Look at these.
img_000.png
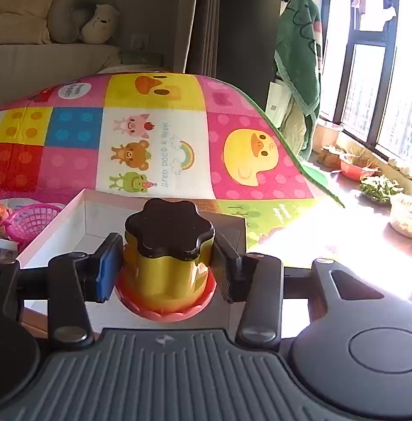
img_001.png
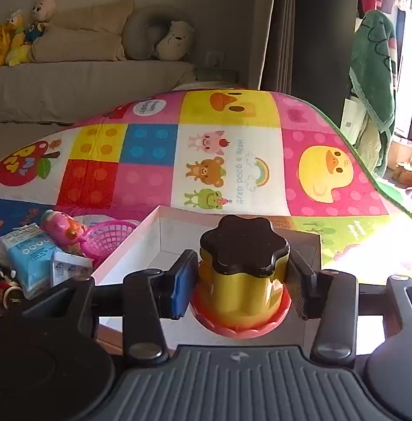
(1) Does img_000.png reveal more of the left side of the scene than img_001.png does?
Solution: No
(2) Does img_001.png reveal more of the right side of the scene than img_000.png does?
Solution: No
